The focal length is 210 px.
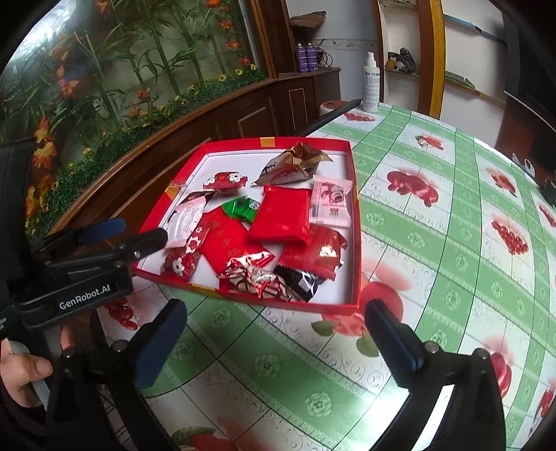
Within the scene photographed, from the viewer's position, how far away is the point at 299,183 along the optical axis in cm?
28.4

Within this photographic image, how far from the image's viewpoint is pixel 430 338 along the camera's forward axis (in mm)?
144

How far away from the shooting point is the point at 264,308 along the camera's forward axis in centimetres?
19.8

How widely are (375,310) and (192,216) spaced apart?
7.99 inches

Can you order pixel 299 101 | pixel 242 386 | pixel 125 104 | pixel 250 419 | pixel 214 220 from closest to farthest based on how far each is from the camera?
1. pixel 250 419
2. pixel 242 386
3. pixel 214 220
4. pixel 125 104
5. pixel 299 101

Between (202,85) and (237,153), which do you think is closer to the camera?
(237,153)

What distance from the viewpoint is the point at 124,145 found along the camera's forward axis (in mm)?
642

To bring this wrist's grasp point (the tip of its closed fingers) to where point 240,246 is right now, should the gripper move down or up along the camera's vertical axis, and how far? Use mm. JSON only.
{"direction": "up", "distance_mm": 29}

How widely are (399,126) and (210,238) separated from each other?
48.3cm

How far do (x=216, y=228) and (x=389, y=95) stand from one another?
5.026 ft

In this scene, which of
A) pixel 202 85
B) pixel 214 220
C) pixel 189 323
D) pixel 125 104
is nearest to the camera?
pixel 189 323

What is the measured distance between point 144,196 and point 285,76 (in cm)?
107.2

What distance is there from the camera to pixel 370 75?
1.209ft

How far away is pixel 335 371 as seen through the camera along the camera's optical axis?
15.0 centimetres

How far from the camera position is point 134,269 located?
22.1 cm

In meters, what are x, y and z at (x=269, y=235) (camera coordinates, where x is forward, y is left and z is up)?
(0.191, 0.005, 0.003)

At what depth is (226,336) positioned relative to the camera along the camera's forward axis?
0.185 metres

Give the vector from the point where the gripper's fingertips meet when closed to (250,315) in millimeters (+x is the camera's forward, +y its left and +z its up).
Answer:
(66, 24, -37)

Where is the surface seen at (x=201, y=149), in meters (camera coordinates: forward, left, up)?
(0.347, 0.133, 0.164)

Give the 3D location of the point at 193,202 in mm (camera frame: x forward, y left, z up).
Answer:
(240, 97, 44)

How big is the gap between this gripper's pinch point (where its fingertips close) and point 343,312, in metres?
0.076

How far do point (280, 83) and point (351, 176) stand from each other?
1153 millimetres

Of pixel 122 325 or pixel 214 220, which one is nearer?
pixel 122 325

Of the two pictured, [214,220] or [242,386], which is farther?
[214,220]

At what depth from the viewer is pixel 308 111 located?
1.236 meters

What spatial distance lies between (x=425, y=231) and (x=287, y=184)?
0.194 m

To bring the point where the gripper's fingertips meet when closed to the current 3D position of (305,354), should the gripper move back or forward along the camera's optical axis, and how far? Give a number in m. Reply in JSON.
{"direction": "forward", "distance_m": 0.035}
